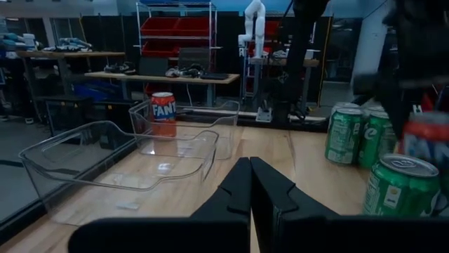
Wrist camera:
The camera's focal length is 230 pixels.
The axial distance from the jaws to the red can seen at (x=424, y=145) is 16.5 cm.
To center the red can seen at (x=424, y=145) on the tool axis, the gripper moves 24.1 cm right and 6.0 cm down.
